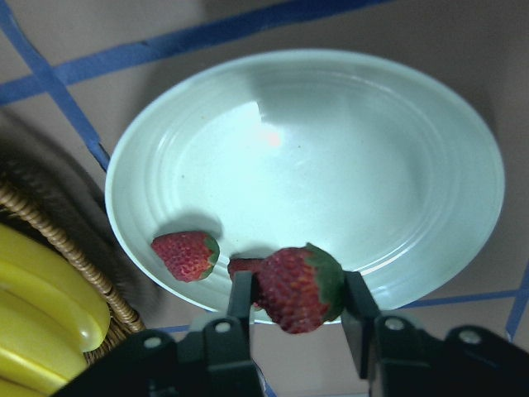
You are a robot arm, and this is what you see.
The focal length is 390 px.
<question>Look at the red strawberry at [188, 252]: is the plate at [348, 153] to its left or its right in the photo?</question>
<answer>right</answer>
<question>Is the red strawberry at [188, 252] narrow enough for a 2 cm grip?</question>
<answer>no</answer>
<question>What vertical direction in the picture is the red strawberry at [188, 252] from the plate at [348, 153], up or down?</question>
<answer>down</answer>
